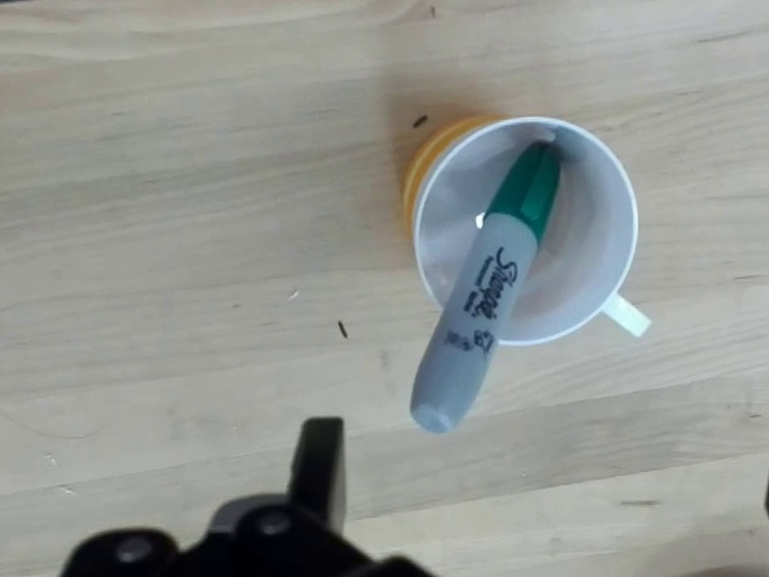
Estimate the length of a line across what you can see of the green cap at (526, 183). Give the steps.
Actual size ~ 1.9 cm
Edges: (508, 173), (554, 198)
Size in pixels = sqrt((554 - 508)**2 + (198 - 173)**2) = 52 px
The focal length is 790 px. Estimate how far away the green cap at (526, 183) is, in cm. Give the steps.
Distance = focal length * actual size / size in pixels = 790 * 1.9 / 52 = 28.9 cm
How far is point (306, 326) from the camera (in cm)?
34.3
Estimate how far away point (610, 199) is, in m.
0.268
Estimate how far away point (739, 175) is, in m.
0.339
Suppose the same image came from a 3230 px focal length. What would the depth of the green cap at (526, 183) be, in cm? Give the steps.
Distance = focal length * actual size / size in pixels = 3230 * 1.9 / 52 = 118.0 cm
